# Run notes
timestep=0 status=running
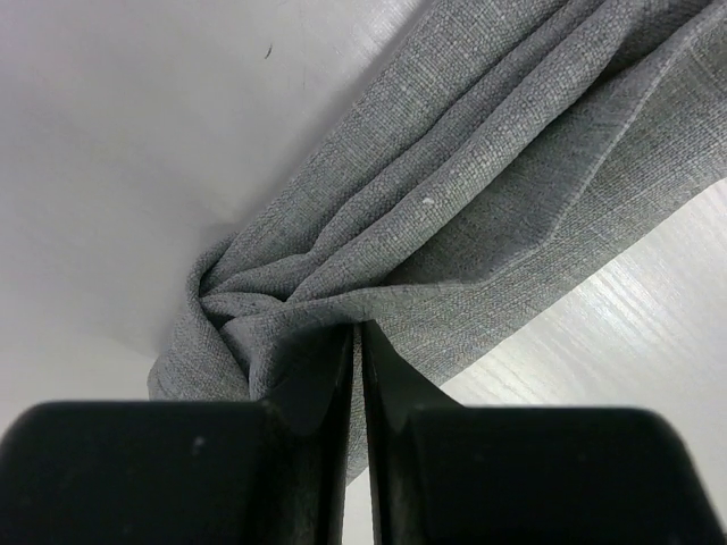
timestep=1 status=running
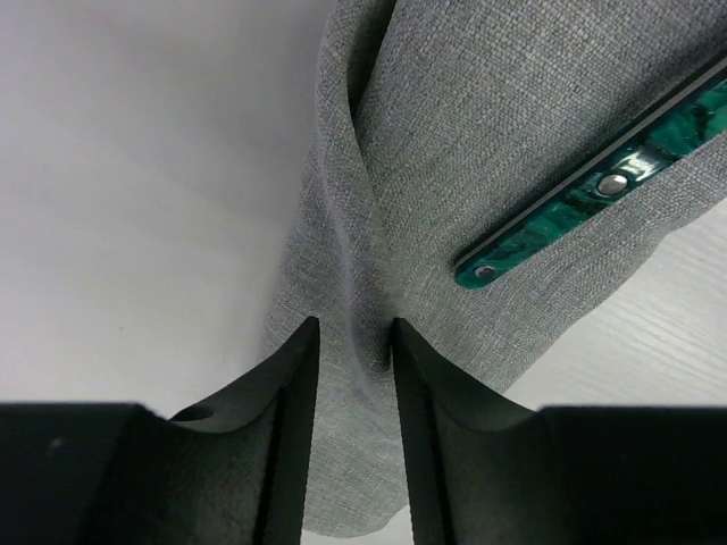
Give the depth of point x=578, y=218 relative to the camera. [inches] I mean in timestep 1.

4.7in

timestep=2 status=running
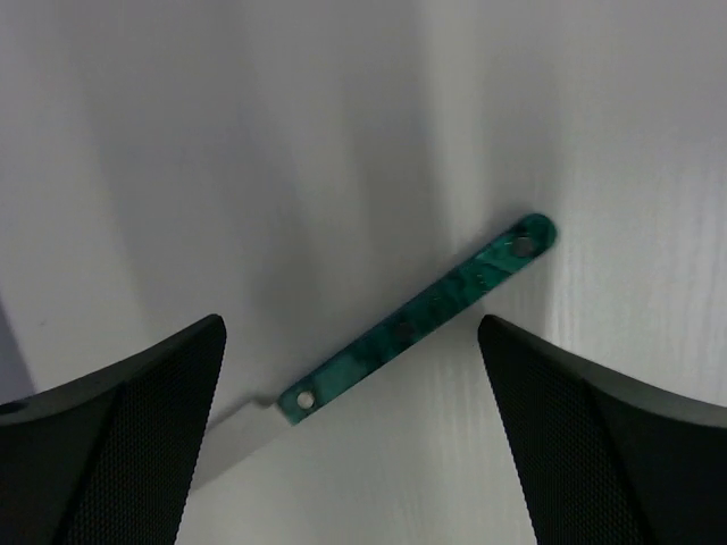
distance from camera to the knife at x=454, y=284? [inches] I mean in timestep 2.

5.8in

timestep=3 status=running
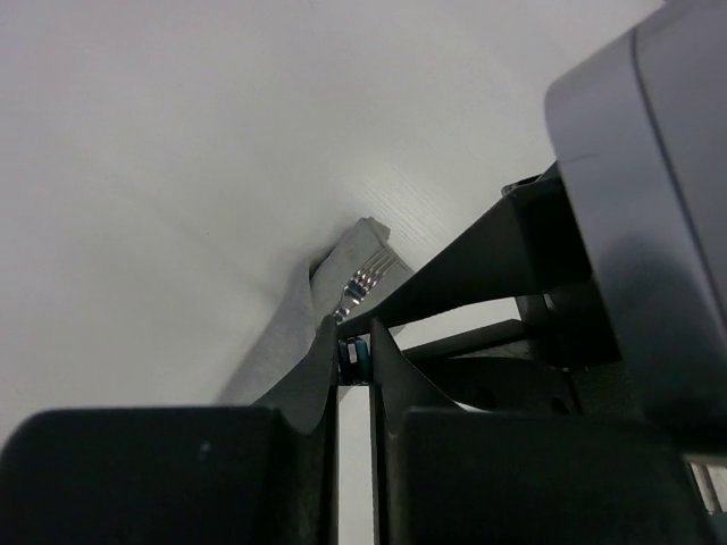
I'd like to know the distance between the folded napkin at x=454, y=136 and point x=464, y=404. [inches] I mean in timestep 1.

2.6in

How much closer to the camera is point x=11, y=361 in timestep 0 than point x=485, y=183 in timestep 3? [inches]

13.7in

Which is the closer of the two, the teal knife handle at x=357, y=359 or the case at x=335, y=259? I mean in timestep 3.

the teal knife handle

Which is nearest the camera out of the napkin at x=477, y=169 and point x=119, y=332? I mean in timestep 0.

the napkin at x=477, y=169

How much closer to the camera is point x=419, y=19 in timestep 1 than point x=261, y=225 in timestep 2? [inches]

2.5in

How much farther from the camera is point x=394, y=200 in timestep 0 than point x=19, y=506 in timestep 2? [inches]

2.2in

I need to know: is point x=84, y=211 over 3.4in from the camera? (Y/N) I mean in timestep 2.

Y

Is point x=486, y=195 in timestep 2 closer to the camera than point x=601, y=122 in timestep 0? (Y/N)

N

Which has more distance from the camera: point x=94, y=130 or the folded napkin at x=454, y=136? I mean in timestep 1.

point x=94, y=130

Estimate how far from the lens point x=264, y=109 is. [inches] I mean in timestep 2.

5.7in

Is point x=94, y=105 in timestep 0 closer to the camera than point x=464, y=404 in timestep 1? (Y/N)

N

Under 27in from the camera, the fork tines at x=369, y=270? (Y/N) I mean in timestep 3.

Y

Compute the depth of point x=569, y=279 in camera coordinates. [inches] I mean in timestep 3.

3.8in

